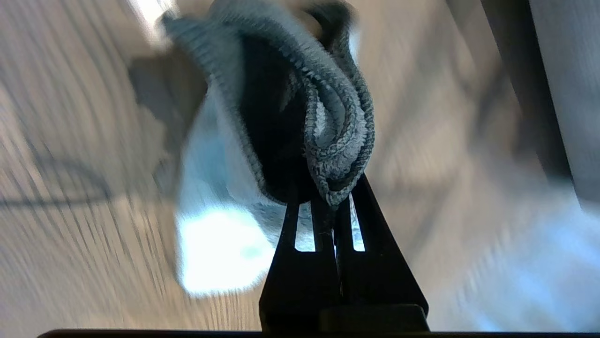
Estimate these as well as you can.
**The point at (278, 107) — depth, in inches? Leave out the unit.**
5.2

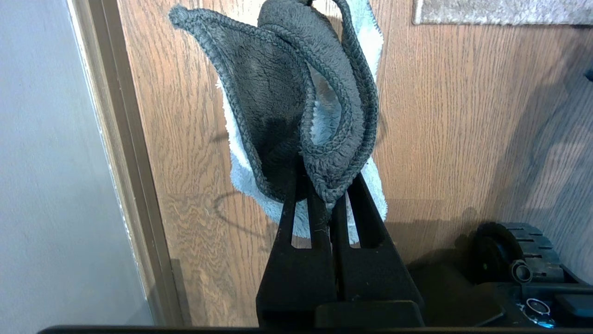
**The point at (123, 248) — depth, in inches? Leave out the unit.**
18.6

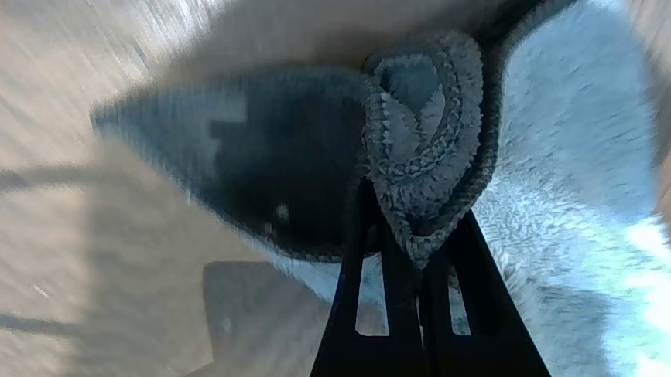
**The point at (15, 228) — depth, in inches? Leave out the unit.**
6.5

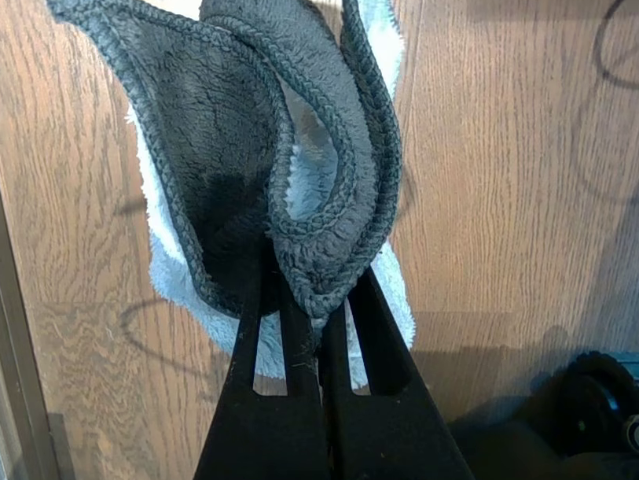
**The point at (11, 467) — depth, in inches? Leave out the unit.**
19.7

